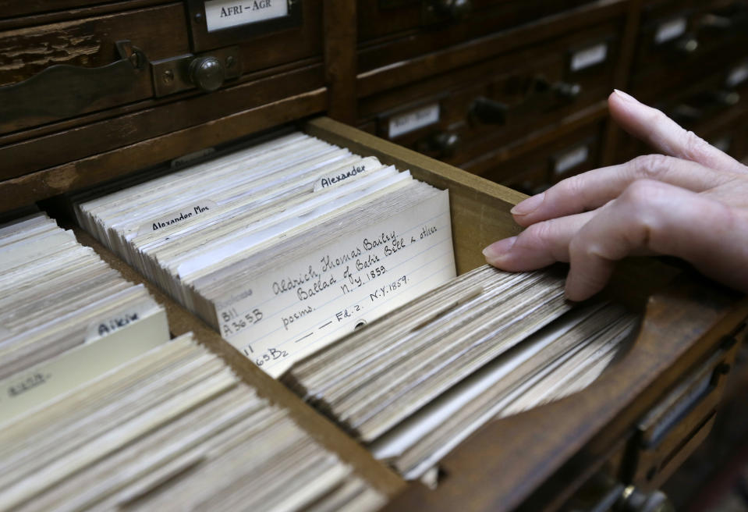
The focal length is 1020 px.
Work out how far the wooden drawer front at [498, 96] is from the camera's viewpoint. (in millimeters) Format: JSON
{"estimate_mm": 931}

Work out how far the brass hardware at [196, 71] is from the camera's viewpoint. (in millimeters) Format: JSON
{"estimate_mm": 667}

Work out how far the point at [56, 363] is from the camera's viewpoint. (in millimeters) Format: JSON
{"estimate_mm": 522}

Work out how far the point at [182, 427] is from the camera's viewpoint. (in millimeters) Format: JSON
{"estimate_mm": 491}

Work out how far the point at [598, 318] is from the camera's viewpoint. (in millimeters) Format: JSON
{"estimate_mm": 582}

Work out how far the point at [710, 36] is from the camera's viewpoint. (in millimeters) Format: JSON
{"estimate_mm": 1195}

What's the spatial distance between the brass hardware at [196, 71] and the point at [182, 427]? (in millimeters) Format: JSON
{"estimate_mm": 270}

